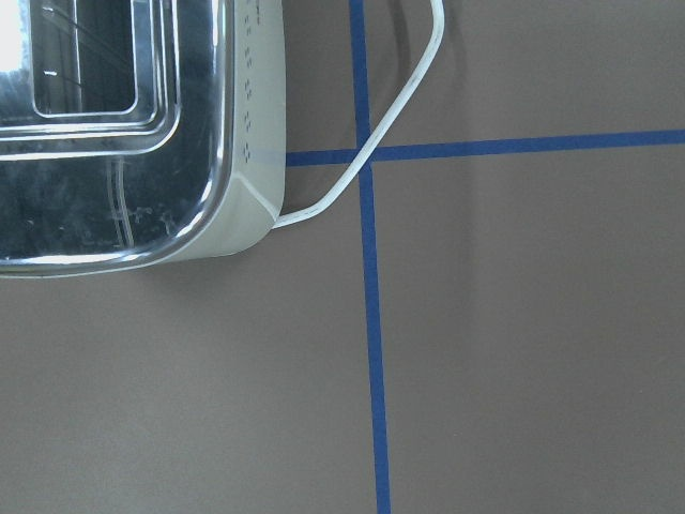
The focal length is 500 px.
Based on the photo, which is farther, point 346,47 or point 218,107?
point 346,47

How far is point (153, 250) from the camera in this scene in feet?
0.586

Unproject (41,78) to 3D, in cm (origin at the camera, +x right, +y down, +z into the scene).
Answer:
(-11.0, -6.6, 18.1)

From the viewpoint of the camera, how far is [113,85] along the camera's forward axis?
24.3 cm

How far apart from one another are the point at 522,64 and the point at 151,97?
272 millimetres

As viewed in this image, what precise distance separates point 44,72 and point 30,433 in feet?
0.969

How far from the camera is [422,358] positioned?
0.360m

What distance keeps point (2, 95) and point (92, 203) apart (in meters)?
0.050

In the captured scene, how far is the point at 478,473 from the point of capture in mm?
364

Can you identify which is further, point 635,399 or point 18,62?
point 635,399

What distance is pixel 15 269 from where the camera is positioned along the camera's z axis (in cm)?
17.9

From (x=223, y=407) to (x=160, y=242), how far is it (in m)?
0.219

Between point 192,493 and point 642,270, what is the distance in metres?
0.365

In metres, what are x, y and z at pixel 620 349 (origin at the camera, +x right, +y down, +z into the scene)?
(0.200, 0.065, 0.357)

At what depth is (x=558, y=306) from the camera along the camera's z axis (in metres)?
0.356

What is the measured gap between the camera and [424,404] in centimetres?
36.2

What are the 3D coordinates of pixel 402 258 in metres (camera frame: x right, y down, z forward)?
(0.043, 0.000, 0.356)

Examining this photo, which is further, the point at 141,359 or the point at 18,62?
the point at 141,359

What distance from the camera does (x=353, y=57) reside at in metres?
0.350

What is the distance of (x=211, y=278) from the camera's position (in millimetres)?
359

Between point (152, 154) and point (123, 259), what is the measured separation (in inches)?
1.54
